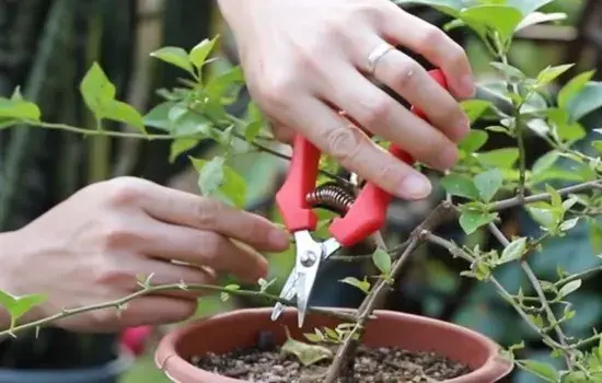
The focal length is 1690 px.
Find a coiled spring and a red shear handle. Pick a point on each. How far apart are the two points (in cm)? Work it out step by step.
Coiled spring: pixel (331, 198), depth: about 94.4 cm
Red shear handle: pixel (371, 198), depth: about 92.3 cm
Offset across the image: about 2.2 cm
Depth offset = 94.4 - 92.3 = 2.1 cm
Straight-line distance = sqrt(offset across the image^2 + depth offset^2) = sqrt(2.2^2 + 2.1^2) = 3.0 cm
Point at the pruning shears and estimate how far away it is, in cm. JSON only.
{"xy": [339, 227], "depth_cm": 92.7}
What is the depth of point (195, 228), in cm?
107.0
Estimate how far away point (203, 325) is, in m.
1.033
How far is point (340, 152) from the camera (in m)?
0.912
